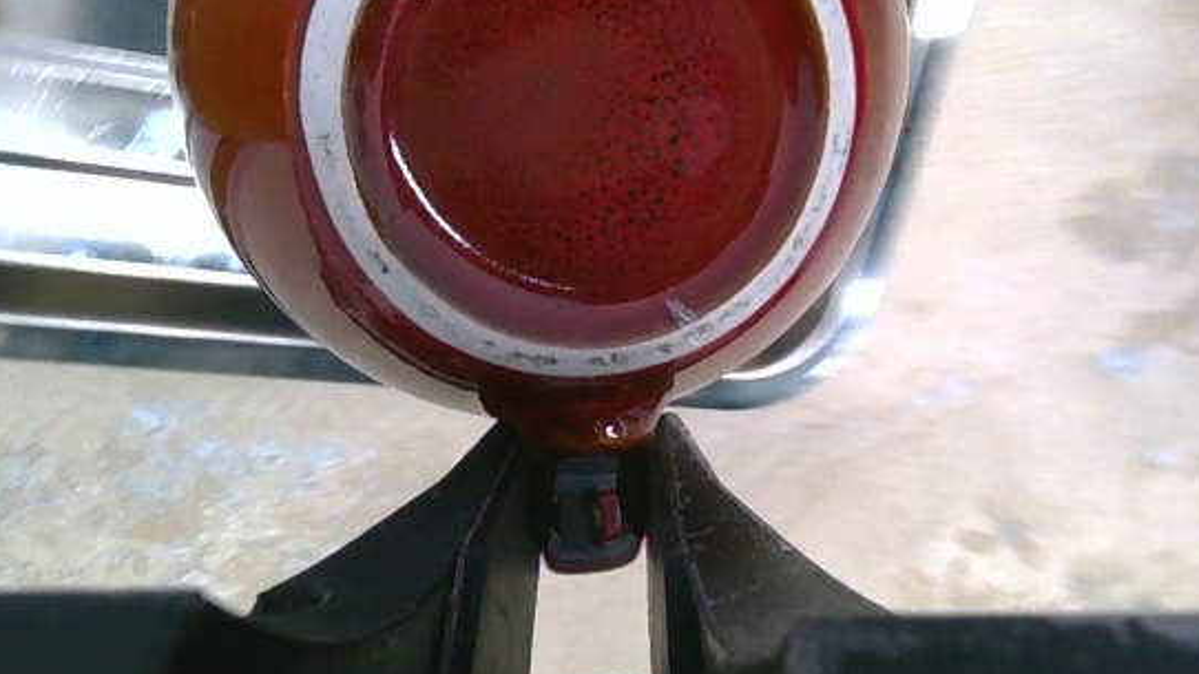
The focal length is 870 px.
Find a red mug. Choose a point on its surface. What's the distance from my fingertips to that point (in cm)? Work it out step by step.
Where the fingertips would meet: pixel (594, 425), depth ≈ 14.8 cm
Red mug: pixel (543, 34), depth ≈ 9.1 cm
Forward = object depth − fingertip depth = 9.1 − 14.8 = -5.7 cm
Right of the fingertips ≈ -0.2 cm
Down from the fingertips ≈ -5.1 cm
Distance = √(forward² + right² + down²) = √((-5.7)² + (-0.2)² + (-5.1)²) = 7.7 cm
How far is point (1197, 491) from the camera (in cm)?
31.8
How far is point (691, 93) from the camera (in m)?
0.095
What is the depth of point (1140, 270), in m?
0.275
